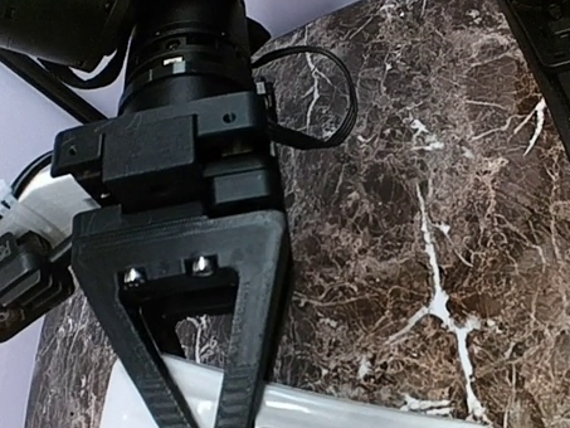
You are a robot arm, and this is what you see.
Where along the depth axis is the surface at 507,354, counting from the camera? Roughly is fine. Looks like 23 centimetres.
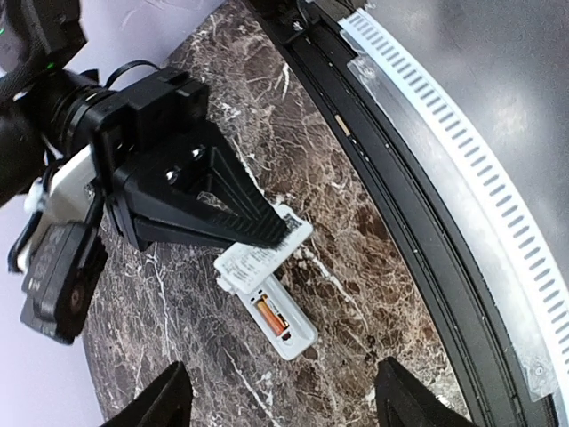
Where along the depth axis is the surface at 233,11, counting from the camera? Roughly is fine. Looks like 47 centimetres.
